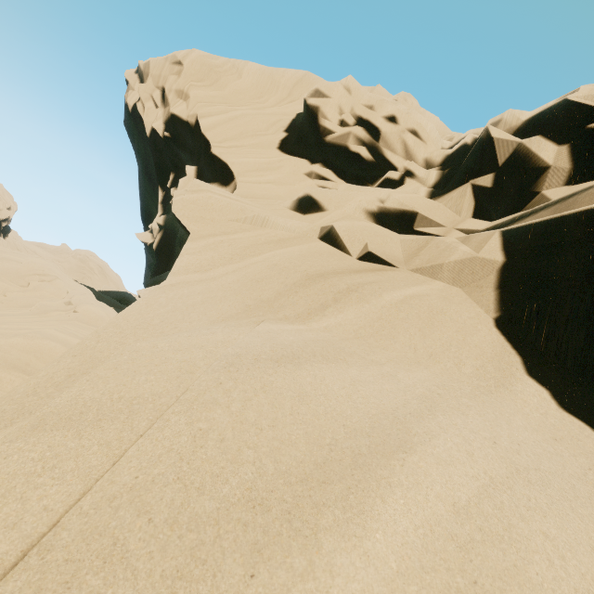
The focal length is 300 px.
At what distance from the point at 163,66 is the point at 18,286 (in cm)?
1509

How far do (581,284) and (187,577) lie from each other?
9.37ft

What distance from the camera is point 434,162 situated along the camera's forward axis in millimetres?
7965

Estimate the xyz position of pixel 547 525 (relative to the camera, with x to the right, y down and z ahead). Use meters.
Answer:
(0.87, 0.79, 1.03)

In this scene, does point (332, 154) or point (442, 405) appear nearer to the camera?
point (442, 405)

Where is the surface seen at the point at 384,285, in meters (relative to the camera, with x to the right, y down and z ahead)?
(0.87, -0.12, 2.96)

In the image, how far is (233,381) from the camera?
4.30ft

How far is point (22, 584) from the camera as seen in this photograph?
63cm

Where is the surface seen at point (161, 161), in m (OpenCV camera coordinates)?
(-7.45, -7.50, 16.39)

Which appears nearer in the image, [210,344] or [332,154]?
[210,344]

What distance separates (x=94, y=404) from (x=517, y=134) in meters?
7.22

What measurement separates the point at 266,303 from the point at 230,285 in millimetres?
641

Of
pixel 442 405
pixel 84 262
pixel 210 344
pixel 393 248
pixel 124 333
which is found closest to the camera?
pixel 442 405

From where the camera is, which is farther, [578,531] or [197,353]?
[197,353]

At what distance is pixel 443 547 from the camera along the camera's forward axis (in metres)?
0.85

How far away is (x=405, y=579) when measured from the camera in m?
0.75

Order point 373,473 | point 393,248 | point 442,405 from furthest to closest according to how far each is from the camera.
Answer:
point 393,248 → point 442,405 → point 373,473

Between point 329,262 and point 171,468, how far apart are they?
2.94 m

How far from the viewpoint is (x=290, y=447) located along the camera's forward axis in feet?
3.52

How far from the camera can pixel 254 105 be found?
51.5 feet

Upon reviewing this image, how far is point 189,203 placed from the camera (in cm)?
493

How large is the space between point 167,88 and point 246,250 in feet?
58.7

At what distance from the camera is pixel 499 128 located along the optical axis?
5578 millimetres
